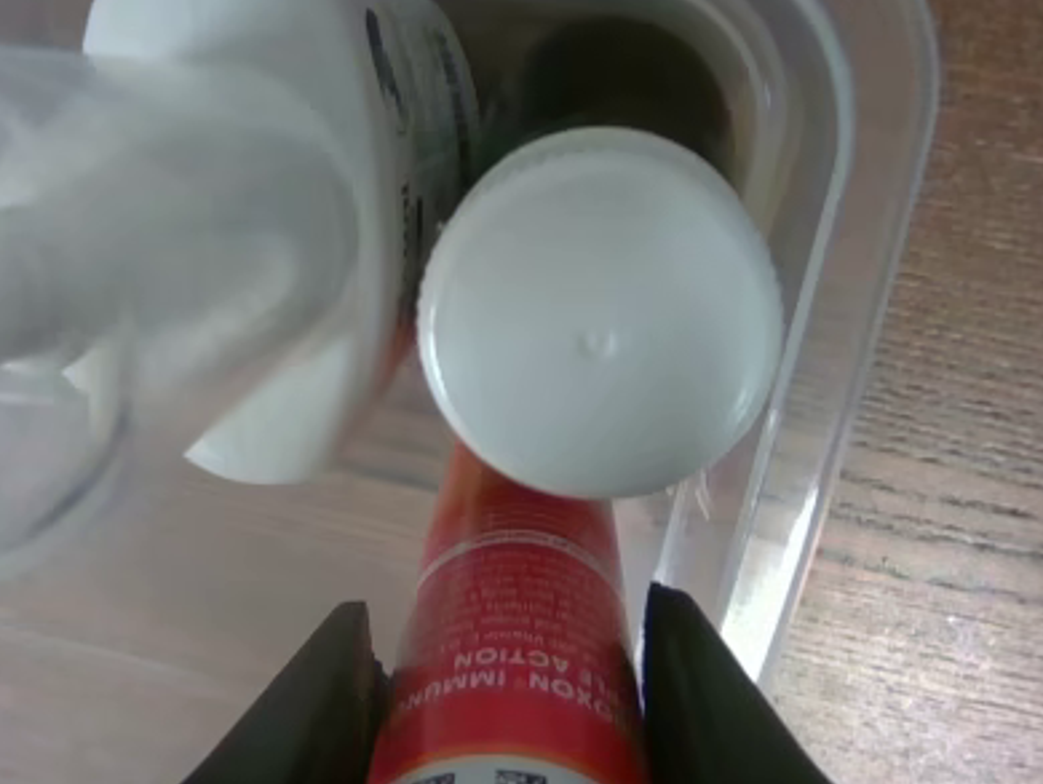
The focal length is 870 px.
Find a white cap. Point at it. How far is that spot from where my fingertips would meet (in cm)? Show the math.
Where the fingertips would meet: pixel (471, 650), depth ≈ 9.5 cm
White cap: pixel (603, 311), depth ≈ 7.4 cm
Ahead = object depth - fingertip depth = 7.4 - 9.5 = -2.1 cm
Right of the fingertips ≈ 1.1 cm
Down from the fingertips ≈ -3.7 cm
Distance = √(ahead² + right² + down²) = √((-2.1)² + 1.1² + (-3.7)²) = 4.4 cm
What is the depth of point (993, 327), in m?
0.175
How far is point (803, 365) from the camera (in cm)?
18.4
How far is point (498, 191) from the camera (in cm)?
7.4
